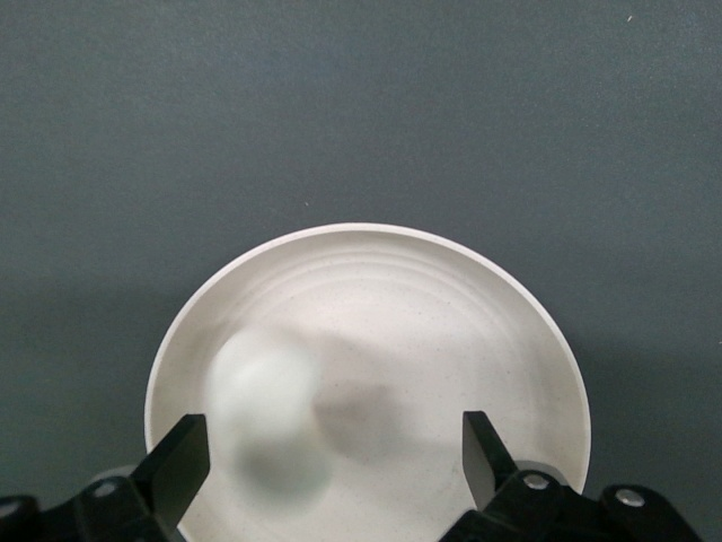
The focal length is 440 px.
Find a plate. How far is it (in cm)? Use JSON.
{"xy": [420, 333], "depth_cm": 20.3}
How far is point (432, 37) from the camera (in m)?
0.19
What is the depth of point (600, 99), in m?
0.18
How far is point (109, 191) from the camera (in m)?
0.21
